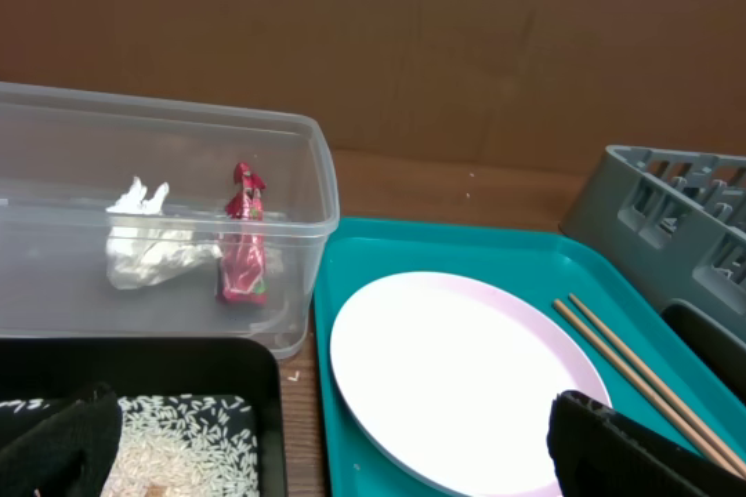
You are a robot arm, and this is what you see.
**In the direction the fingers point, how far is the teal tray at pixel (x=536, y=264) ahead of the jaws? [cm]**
33 cm.

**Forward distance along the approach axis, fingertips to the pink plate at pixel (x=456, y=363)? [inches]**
7 in.

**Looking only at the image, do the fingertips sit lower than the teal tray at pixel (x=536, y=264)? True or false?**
True.

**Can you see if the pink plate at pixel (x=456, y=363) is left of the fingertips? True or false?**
False.

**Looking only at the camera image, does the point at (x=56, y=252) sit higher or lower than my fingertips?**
Higher.

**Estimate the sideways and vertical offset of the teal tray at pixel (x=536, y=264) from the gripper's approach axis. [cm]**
Right: 20 cm / down: 14 cm.

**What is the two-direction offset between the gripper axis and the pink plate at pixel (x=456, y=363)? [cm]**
Right: 8 cm / down: 14 cm.

